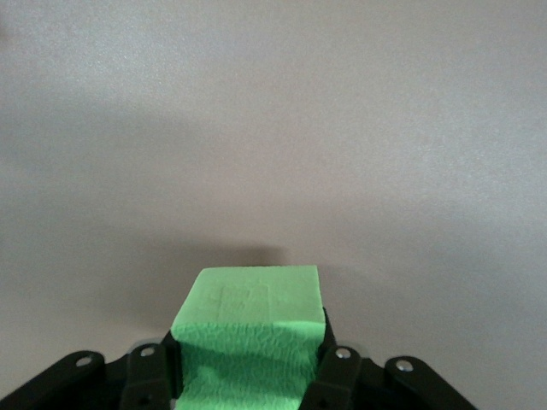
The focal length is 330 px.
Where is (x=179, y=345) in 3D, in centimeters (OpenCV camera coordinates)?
(-3.6, 5.1, 12.3)

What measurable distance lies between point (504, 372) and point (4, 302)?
0.343 meters

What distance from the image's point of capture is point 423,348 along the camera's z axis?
22.3 cm

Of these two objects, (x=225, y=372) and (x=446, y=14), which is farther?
(x=446, y=14)

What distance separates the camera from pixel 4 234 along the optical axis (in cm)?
21.0

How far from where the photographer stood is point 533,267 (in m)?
0.212

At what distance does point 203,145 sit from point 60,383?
0.137 m

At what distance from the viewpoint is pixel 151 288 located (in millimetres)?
217

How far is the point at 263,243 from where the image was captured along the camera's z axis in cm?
21.0

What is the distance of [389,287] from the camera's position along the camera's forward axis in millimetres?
215

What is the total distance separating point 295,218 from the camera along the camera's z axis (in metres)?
0.206

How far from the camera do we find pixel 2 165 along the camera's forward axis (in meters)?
0.202

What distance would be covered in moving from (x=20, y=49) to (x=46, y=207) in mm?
92

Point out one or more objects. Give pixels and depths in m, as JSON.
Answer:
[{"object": "green block", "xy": [249, 328], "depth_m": 0.122}]

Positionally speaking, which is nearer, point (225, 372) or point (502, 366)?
point (225, 372)

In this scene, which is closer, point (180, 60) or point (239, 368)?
point (239, 368)

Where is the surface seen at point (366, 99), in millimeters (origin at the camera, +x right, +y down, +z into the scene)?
(52, -64, 192)

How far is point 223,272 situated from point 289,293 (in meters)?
0.040
